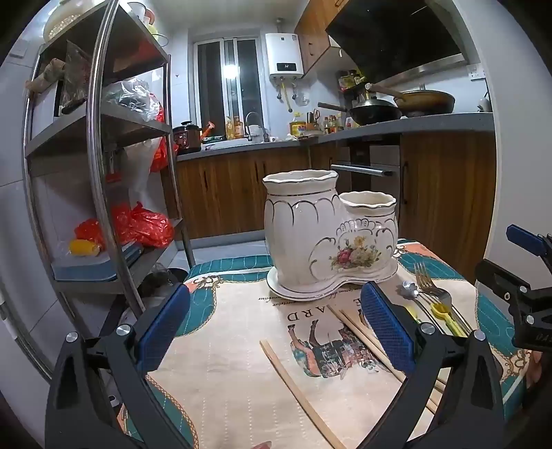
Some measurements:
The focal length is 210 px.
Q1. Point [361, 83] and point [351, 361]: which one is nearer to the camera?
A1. Point [351, 361].

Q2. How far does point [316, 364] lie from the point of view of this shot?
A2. 16.2 cm.

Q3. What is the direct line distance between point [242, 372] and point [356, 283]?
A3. 17.6 cm.

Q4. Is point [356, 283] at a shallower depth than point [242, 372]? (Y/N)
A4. N.

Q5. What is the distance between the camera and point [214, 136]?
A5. 204.3 cm.

